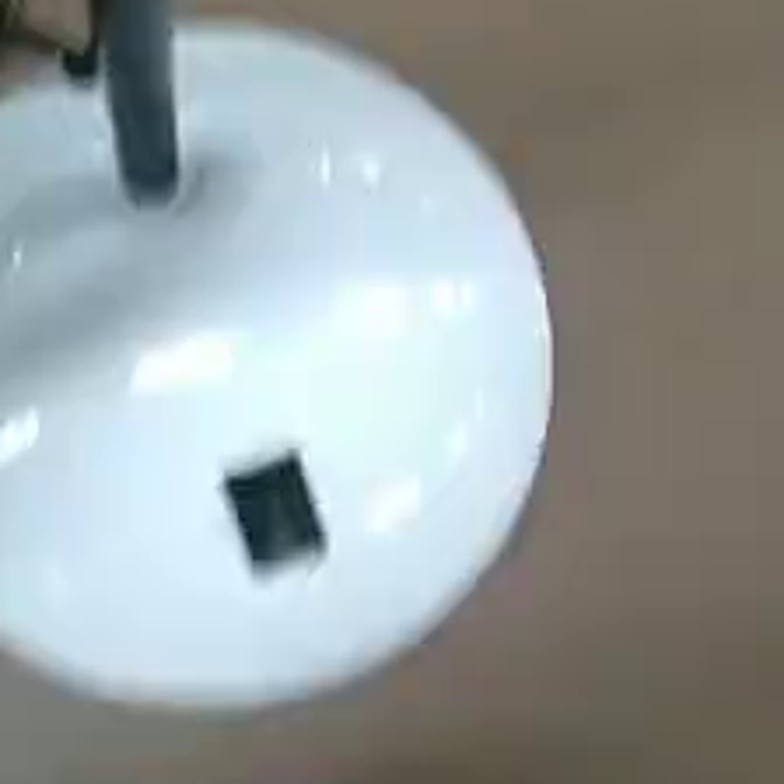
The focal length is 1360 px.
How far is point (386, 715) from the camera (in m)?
0.272
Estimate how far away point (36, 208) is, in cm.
26.7
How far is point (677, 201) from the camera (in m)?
0.293
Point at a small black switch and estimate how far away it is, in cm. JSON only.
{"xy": [278, 509], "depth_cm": 24.7}
